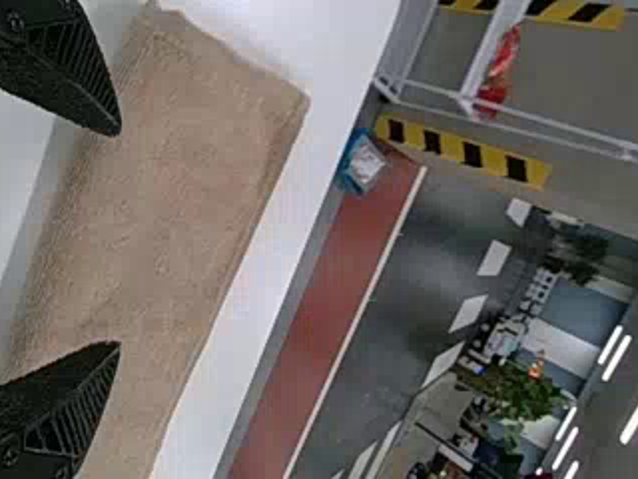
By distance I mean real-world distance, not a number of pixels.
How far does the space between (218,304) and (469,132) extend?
5.849ft

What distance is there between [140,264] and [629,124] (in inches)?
74.53

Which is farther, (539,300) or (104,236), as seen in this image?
(539,300)

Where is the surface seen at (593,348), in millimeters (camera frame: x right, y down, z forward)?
(7329, 2921, 12042)

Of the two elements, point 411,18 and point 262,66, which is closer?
point 262,66

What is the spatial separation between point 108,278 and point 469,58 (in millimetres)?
2008

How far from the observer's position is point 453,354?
24.613 ft

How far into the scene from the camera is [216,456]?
1.624 feet

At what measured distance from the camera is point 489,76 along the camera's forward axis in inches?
65.59

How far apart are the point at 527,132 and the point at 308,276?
49.01 inches

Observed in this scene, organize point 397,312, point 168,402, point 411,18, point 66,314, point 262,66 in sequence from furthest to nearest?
point 397,312, point 411,18, point 168,402, point 262,66, point 66,314

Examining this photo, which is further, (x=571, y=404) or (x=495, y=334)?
(x=571, y=404)

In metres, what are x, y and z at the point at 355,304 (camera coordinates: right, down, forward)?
(0.251, 0.453, 3.048)

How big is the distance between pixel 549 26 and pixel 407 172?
1.14 m

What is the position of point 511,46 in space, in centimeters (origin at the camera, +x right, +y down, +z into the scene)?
(71.4, -71.8, 164.8)

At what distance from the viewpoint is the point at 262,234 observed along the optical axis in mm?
396

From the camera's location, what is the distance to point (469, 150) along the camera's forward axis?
1.93 meters

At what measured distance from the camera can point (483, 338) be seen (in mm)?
9114

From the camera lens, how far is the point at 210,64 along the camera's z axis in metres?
0.26

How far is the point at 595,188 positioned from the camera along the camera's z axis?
1.68 metres

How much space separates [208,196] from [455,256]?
4790mm

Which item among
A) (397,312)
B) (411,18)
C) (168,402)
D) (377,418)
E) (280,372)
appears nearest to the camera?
(168,402)

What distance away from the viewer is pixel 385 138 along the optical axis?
2150 mm
